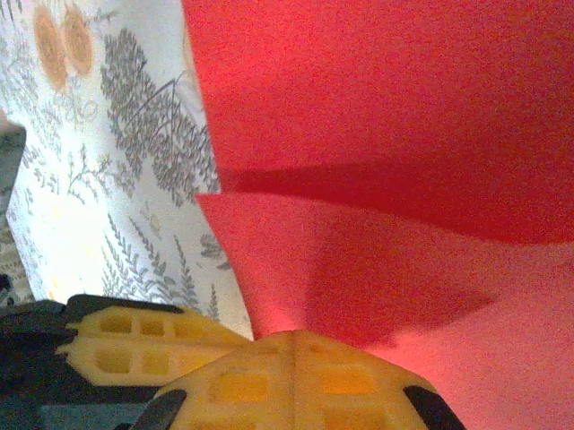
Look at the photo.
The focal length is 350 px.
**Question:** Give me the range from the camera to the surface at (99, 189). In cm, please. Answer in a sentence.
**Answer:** Measured from the camera, the surface at (99, 189) is 19.7 centimetres away.

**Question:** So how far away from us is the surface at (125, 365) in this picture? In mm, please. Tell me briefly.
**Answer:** The depth of the surface at (125, 365) is 103 millimetres.

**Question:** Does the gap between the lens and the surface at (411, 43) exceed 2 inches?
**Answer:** yep

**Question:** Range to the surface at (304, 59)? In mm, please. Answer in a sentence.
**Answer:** From where the picture was taken, the surface at (304, 59) is about 80 millimetres away.

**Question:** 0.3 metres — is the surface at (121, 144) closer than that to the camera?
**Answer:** yep

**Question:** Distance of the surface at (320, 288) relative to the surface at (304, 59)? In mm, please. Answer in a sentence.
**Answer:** In the real scene, the surface at (304, 59) and the surface at (320, 288) are separated by 58 millimetres, point to point.

